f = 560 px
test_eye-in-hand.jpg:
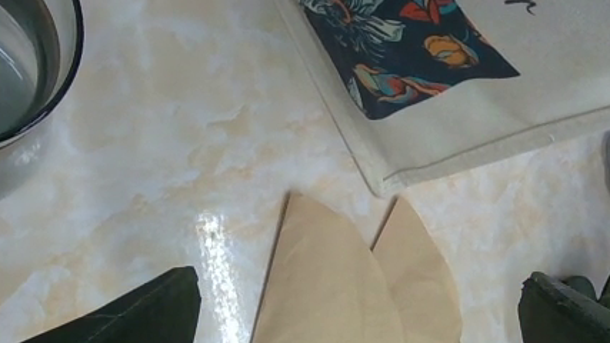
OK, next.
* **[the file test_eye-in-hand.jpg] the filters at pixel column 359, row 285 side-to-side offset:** Right: 0.1 inches.
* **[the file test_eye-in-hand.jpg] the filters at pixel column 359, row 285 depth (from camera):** 14.1 inches.
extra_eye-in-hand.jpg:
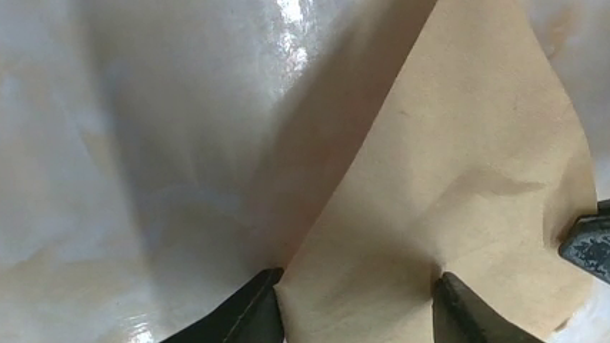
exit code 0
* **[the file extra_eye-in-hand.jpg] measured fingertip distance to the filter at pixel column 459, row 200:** 1.6 inches.
